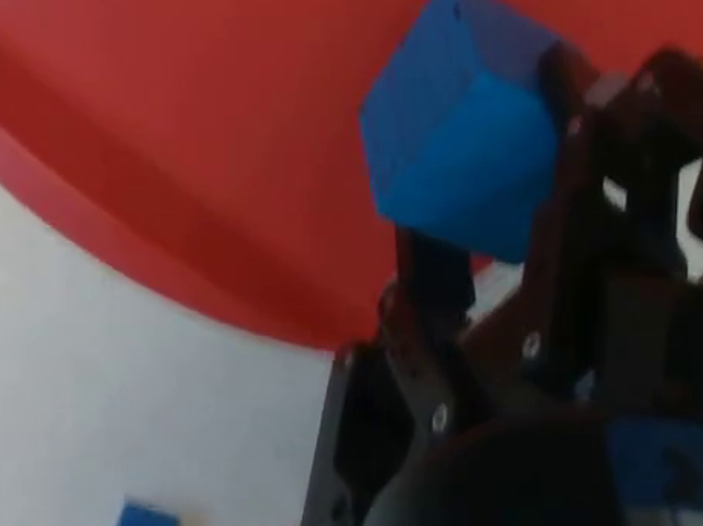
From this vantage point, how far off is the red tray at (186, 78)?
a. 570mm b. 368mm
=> b.
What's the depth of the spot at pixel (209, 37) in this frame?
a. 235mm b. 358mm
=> b.
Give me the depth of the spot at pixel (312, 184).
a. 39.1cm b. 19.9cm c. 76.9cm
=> a.
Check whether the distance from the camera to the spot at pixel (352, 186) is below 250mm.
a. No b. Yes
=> a.
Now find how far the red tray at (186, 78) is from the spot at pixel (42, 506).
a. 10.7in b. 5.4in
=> a.
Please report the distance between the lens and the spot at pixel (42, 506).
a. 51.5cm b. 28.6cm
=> a.
